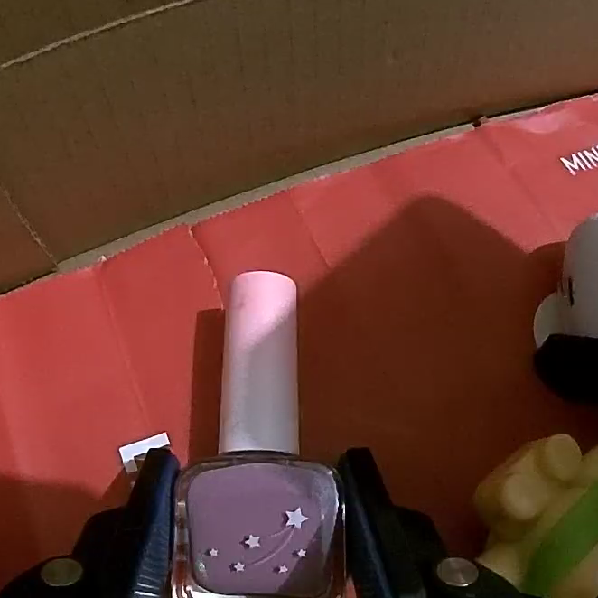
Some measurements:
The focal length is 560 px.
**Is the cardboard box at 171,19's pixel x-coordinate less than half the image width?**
yes

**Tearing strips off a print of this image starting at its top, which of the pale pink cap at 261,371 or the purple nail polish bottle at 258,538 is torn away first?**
the pale pink cap

